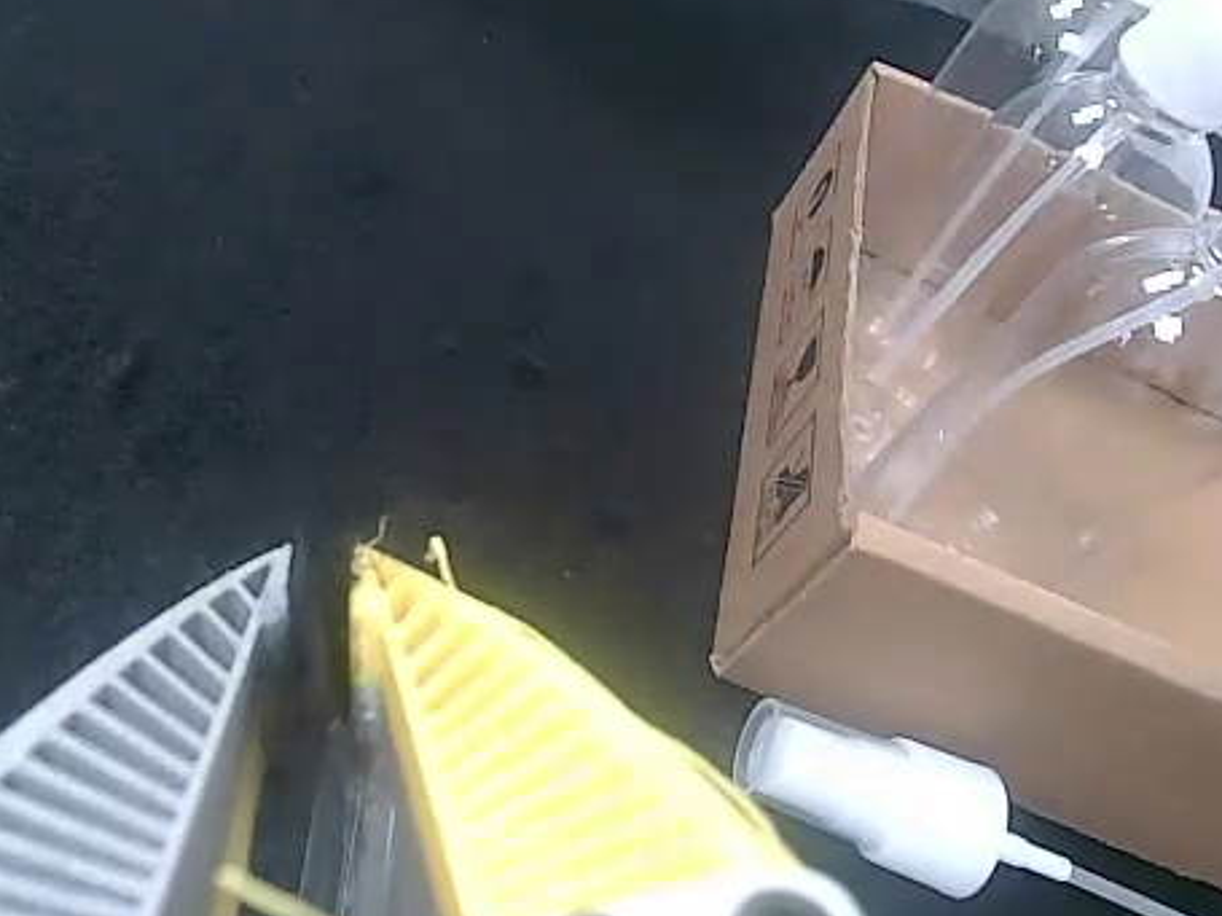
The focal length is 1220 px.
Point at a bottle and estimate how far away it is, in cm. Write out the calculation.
Location: (1156, 358)
Edges: (1054, 273), (1208, 480)
Span in the image = sqrt((1208 - 1054)**2 + (480 - 273)**2) = 258 px
Real span ~ 4.7 cm
Depth = focal length * real span / span in the image = 1220 * 4.7 / 258 = 22.2 cm
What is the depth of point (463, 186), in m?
0.320
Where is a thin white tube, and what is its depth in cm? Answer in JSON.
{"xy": [1188, 296], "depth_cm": 20.5}
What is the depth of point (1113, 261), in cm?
22.4
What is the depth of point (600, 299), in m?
0.306
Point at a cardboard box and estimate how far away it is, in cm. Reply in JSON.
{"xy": [1145, 702], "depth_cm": 20.5}
